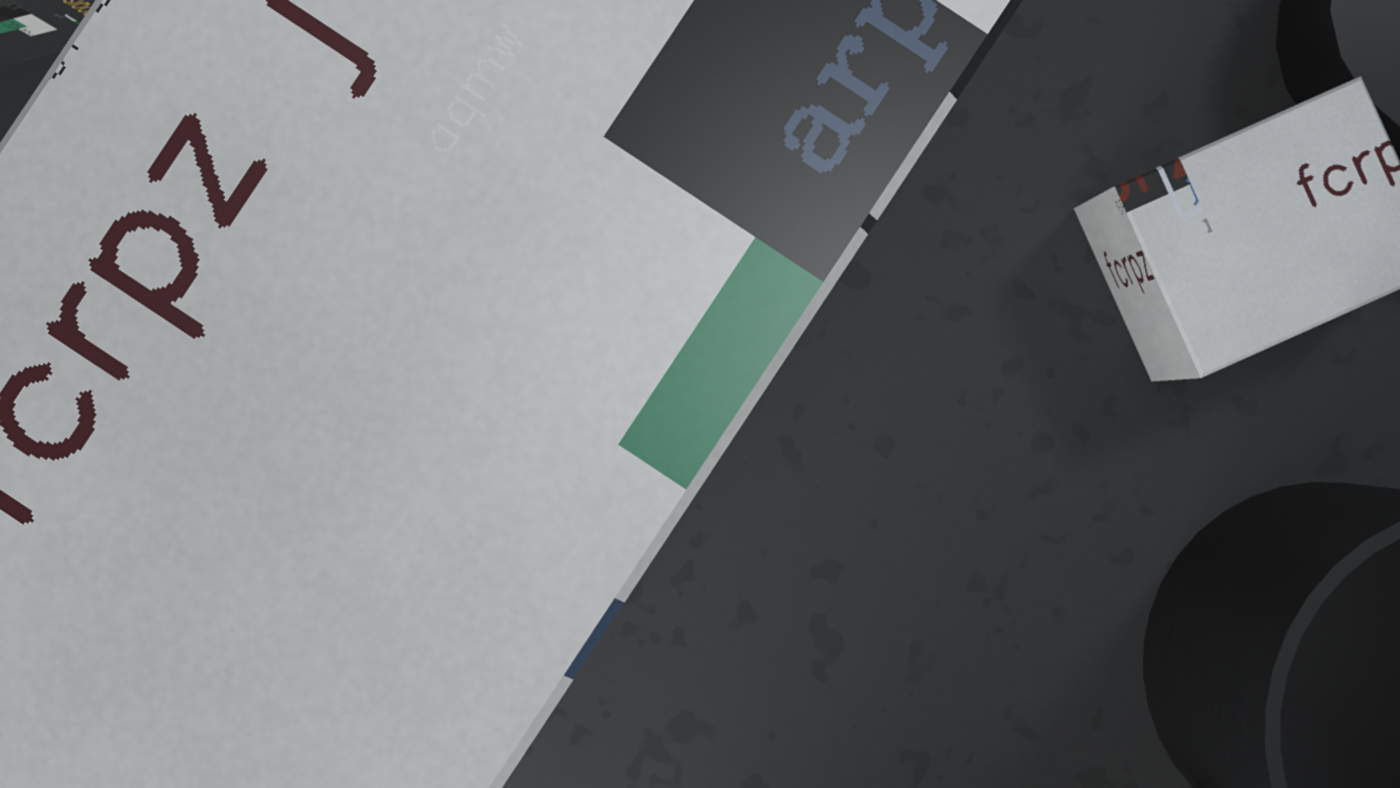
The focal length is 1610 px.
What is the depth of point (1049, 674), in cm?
40.5
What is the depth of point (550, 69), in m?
0.117
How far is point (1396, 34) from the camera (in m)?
0.403
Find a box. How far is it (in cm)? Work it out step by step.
Location: (1253, 235)
Endpoints: (1217, 141), (1302, 331)
Size in pixels = √((1302 − 1217)² + (331 − 141)²) = 208 px
Physical size ≈ 4.7 cm
Depth = focal length × physical size / size in pixels = 1610 × 4.7 / 208 = 36.4 cm
